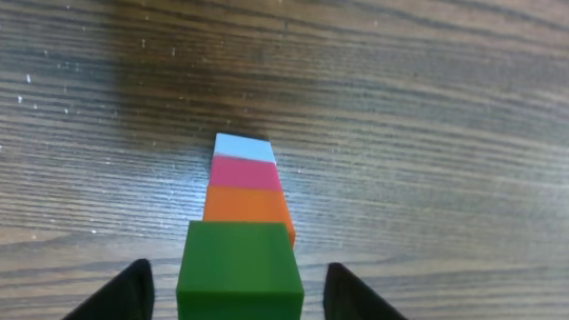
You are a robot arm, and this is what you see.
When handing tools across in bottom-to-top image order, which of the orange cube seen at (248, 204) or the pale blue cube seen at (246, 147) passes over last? the pale blue cube
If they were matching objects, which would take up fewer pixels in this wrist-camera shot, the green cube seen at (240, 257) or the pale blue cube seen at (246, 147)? the pale blue cube
